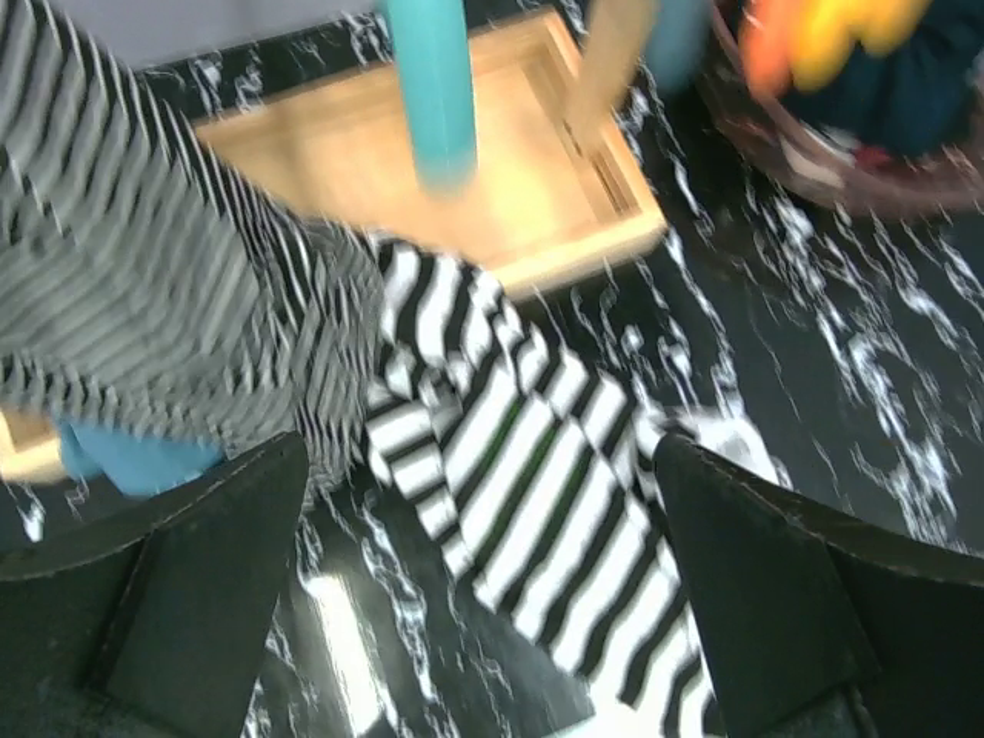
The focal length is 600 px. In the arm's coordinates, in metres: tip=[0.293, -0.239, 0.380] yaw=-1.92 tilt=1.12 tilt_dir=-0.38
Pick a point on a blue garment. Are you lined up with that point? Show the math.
Blue garment: pixel (145, 468)
Where the gripper would land, going straight down: (463, 503)
Error right in the picture ≈ -0.245 m
Error up in the picture ≈ 0.023 m
Picture right, in the arm's axes = (cos(yaw), sin(yaw)) = (cos(-1.92), sin(-1.92)) = (-0.342, -0.940)
Picture up, in the arm's axes = (-sin(yaw), cos(yaw)) = (0.940, -0.342)
Move = error right · picture right + error up · picture up = -0.245 · (-0.342, -0.940) + 0.023 · (0.940, -0.342) = (0.105, 0.222) m
New position = tip + move = (0.293, -0.239) + (0.105, 0.222) = (0.398, -0.017) m
Length of the move = √(0.105² + 0.222²) = 0.246 m
Lined up (within 0.02 m)? 0.246 ≥ 0.02, so no
